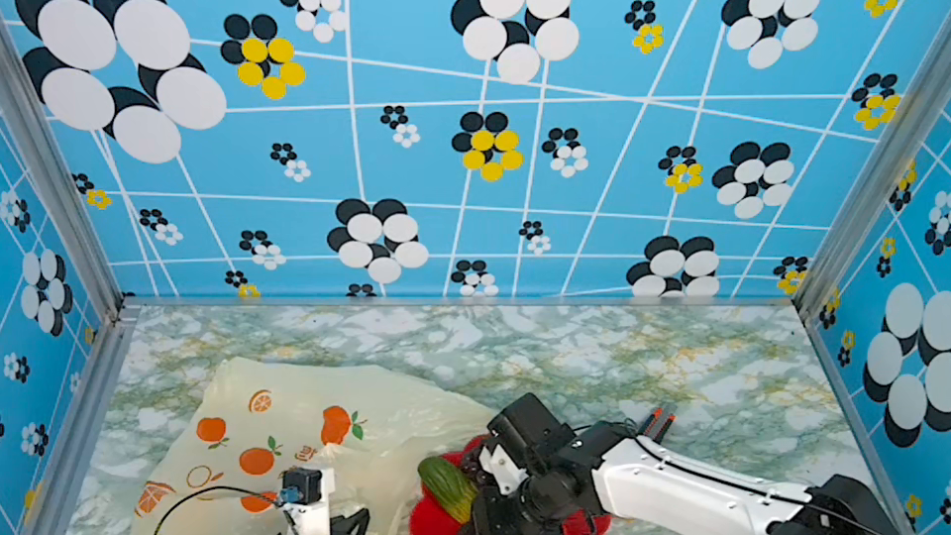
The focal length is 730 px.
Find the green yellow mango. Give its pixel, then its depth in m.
(445, 482), 0.924 m
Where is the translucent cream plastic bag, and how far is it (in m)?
(222, 435), 0.997 m
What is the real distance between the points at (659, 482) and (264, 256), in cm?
80.5
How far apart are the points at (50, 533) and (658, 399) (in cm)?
88.8
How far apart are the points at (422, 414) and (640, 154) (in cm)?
50.3
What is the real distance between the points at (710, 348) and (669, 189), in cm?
26.1
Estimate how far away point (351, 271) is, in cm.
120.0
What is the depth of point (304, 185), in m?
1.101
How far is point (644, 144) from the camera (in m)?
1.045
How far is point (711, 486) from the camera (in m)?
0.568
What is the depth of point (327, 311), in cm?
122.5
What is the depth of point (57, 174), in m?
1.049
